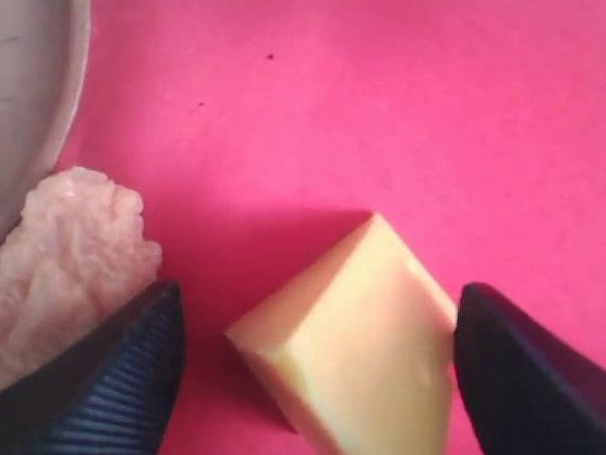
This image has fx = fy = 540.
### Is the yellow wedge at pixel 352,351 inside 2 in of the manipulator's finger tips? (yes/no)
yes

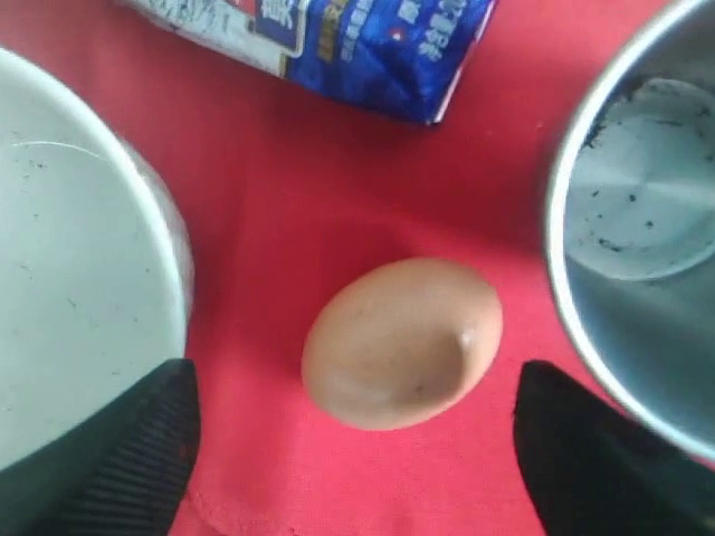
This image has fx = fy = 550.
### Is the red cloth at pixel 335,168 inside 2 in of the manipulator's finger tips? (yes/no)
no

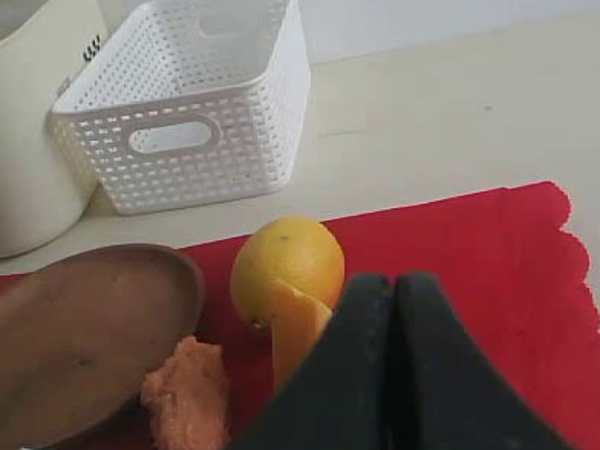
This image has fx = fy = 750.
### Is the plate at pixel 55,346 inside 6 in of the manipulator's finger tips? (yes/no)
no

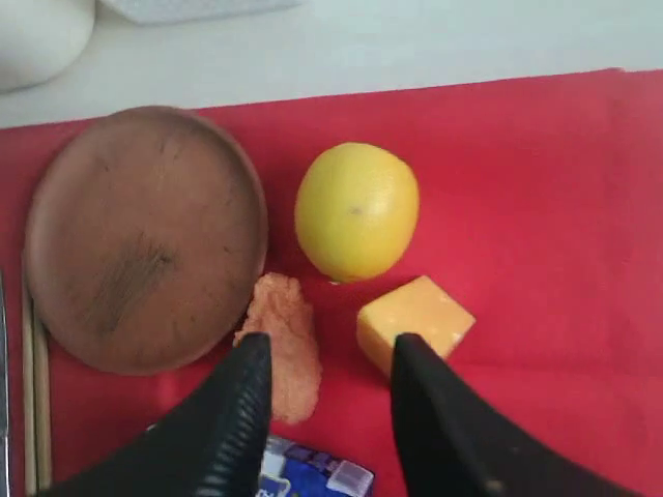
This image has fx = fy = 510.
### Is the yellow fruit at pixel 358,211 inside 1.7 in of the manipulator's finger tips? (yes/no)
no

